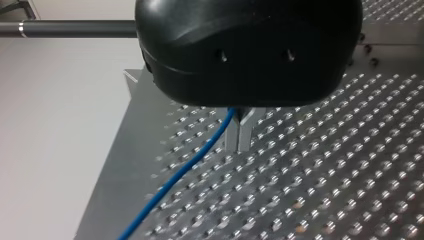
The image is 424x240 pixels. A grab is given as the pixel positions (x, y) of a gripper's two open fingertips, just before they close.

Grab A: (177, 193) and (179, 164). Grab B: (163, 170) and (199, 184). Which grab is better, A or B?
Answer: B

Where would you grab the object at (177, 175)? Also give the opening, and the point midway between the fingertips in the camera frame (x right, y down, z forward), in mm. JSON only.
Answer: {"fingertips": [[167, 168], [190, 188]], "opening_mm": 30, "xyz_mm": [-32, 42, 263]}

